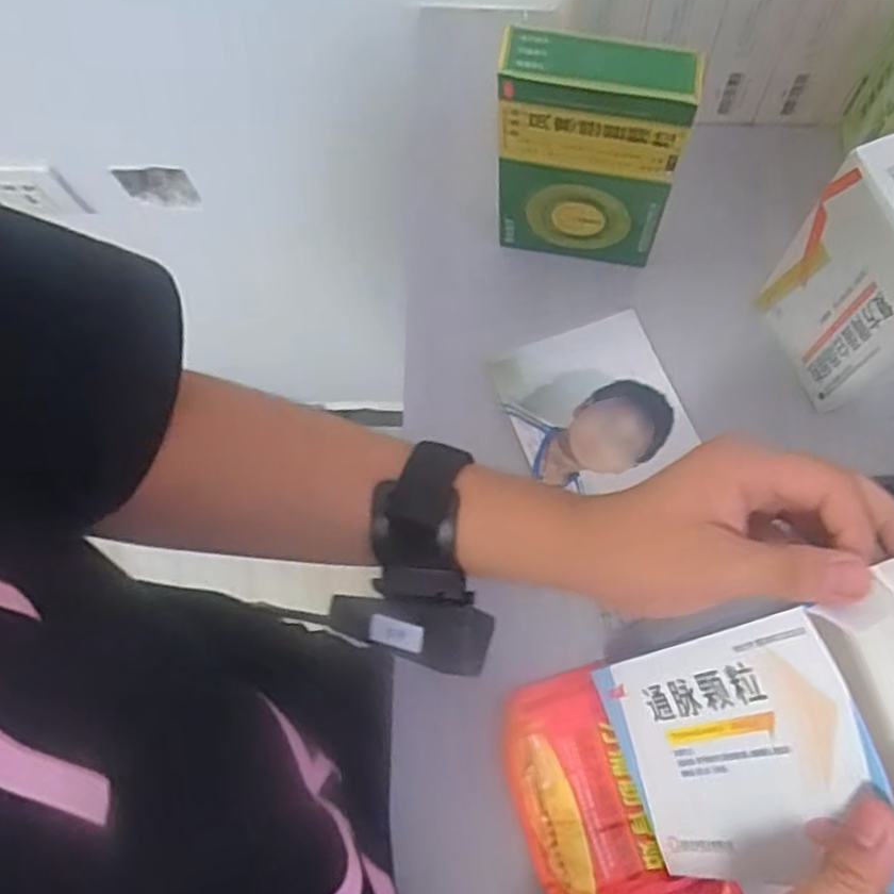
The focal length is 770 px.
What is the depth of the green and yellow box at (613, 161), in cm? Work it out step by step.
Opposite edges: (599, 38), (599, 261)
Physical size ~ 12.4 cm
Size in pixels = 261 - 38 = 223 px
Depth = focal length * physical size / size in pixels = 770 * 12.4 / 223 = 42.8 cm
